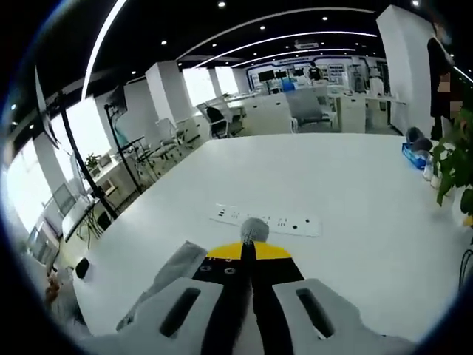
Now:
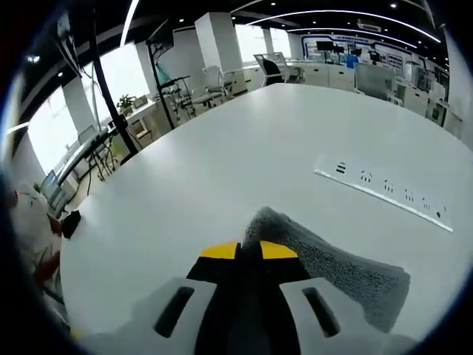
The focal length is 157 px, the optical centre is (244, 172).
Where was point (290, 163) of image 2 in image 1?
[196, 215]
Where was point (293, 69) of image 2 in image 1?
[236, 110]
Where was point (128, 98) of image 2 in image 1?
[94, 157]
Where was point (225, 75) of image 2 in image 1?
[176, 124]
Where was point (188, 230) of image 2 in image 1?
[153, 254]
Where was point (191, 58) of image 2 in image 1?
[145, 111]
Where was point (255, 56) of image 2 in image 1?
[198, 106]
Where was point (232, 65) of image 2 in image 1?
[182, 113]
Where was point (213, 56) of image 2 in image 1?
[164, 107]
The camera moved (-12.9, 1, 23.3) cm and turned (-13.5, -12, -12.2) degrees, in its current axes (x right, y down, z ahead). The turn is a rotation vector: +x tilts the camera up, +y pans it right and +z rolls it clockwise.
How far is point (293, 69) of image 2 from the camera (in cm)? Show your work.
Same point in image 1: (236, 110)
Lens distortion: too large to triangulate
Depth by eye ≈ 214.2 cm
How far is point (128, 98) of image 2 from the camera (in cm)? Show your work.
Same point in image 1: (94, 157)
Lens distortion: too large to triangulate
Depth by eye ≈ 198.6 cm
